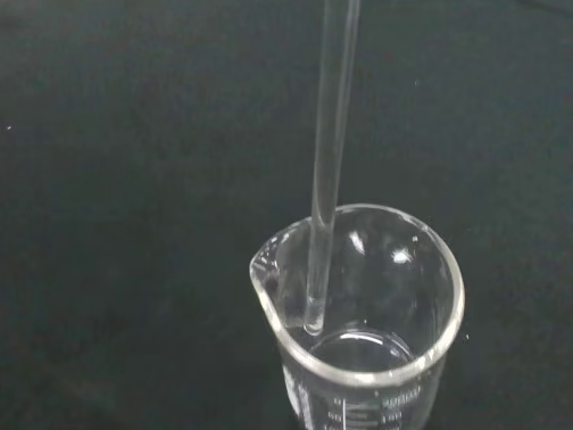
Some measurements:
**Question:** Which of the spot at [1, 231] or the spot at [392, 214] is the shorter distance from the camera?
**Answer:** the spot at [392, 214]

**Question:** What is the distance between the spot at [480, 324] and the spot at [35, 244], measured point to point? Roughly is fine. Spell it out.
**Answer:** nine inches

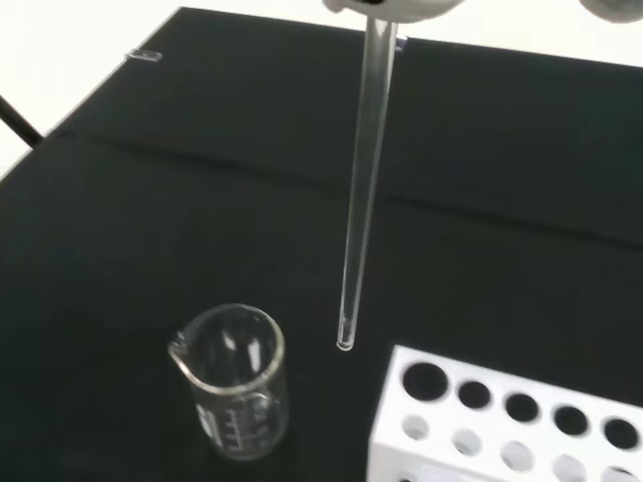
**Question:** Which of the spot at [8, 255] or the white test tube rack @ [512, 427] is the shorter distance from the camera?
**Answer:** the white test tube rack @ [512, 427]

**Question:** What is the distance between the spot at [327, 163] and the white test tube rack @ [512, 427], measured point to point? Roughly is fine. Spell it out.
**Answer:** sixteen inches

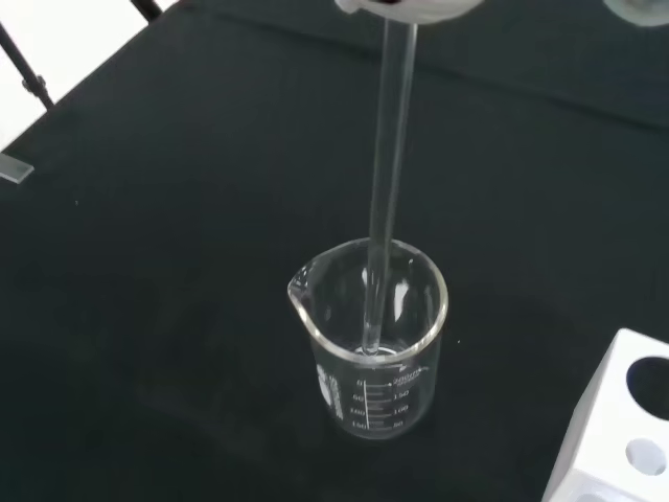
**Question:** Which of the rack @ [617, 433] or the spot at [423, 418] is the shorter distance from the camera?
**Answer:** the rack @ [617, 433]

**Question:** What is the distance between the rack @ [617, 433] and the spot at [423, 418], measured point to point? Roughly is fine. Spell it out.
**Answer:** five inches

